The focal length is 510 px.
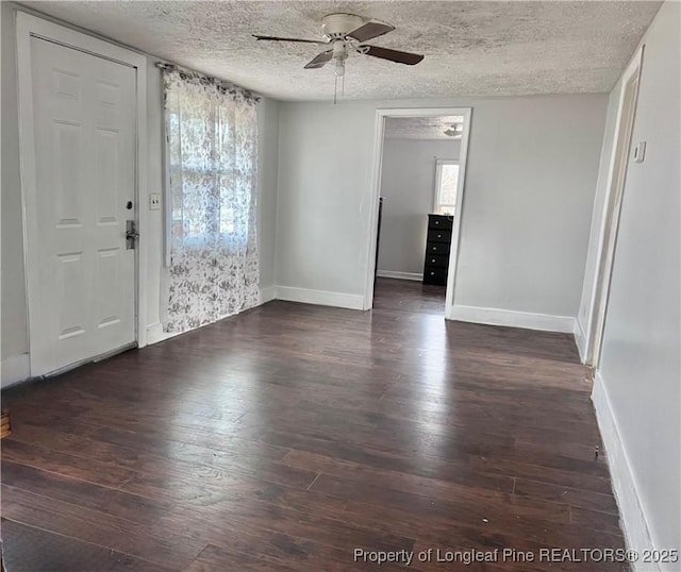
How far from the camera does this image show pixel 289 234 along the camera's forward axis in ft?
19.7

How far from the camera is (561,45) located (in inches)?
125

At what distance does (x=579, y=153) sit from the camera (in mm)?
4820

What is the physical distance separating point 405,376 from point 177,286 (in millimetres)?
2092

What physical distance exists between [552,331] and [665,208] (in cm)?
326

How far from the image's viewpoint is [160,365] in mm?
3674

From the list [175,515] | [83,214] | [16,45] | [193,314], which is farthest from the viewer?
[193,314]

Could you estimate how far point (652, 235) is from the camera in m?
2.19

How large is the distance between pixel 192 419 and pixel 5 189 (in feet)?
5.51

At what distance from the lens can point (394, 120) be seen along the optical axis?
651cm

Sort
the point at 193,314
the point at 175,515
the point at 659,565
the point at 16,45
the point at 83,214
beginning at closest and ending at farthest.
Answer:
the point at 659,565 < the point at 175,515 < the point at 16,45 < the point at 83,214 < the point at 193,314

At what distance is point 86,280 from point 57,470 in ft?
5.25

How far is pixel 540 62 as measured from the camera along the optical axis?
3600 millimetres

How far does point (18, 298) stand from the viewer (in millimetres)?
3066

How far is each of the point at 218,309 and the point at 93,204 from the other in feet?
5.74

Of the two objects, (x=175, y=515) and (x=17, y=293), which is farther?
(x=17, y=293)

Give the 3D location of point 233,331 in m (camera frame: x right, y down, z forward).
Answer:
(-0.97, 0.41, 4.66)

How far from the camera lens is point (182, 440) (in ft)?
8.46

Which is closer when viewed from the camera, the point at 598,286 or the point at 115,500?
the point at 115,500

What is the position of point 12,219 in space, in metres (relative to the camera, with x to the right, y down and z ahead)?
(-1.90, -0.38, 2.97)

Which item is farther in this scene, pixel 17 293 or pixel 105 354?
pixel 105 354

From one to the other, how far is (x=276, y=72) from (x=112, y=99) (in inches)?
53.8

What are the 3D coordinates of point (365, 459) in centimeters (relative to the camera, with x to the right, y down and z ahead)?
(12, 84, 248)
